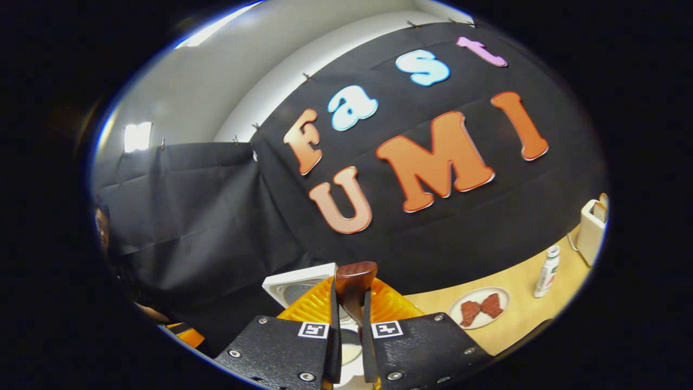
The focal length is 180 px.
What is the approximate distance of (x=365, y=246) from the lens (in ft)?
2.601

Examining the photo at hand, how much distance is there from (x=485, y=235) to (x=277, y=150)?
1.190m

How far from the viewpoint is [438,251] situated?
23.88 inches

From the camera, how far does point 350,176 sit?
0.742 metres

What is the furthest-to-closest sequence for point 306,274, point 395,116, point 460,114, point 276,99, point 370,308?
point 276,99, point 395,116, point 460,114, point 306,274, point 370,308

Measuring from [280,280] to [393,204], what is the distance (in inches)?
20.01

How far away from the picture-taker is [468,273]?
0.543 m

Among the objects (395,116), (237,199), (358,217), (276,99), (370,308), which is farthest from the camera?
(276,99)

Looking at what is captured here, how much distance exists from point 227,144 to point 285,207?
0.730 metres

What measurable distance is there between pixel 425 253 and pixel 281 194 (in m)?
0.885

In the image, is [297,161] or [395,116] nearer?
[395,116]

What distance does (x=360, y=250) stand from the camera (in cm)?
81.5

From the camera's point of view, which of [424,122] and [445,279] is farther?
[445,279]

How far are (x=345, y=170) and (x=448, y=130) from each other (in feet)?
1.514

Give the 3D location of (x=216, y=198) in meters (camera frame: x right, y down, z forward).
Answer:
(-0.751, -0.006, 0.779)

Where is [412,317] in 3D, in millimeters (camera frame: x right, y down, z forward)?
(39, 81, 77)

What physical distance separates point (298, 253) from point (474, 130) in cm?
110.9

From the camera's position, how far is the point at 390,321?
7.4cm

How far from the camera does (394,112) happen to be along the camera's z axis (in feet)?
1.886

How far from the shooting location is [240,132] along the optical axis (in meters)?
1.339

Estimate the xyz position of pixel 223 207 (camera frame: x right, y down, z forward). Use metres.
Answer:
(-0.697, 0.049, 0.791)

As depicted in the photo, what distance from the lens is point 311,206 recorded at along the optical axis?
3.014 ft
